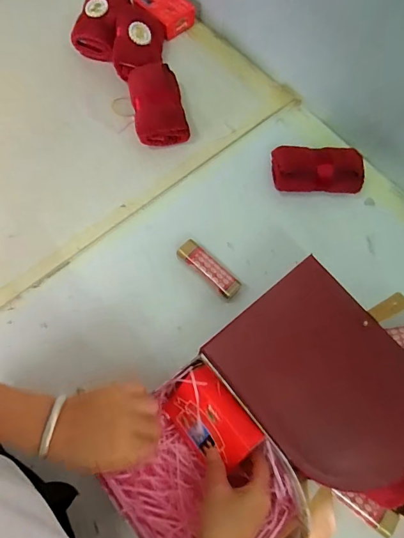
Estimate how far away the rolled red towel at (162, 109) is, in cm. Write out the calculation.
Edges: (149, 64), (166, 147)
Physical span ≈ 14.5 cm
Apparent span = √((166 − 149)² + (147 − 64)²) = 85 px
Focal length ≈ 360 px
Distance = focal length × physical span / apparent span = 360 × 14.5 / 85 = 61.4 cm
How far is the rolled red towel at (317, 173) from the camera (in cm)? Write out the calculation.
Edges: (271, 167), (364, 170)
Physical span ≈ 15.0 cm
Apparent span = √((364 − 271)² + (170 − 167)²) = 93 px
Distance = focal length × physical span / apparent span = 360 × 15.0 / 93 = 58.1 cm
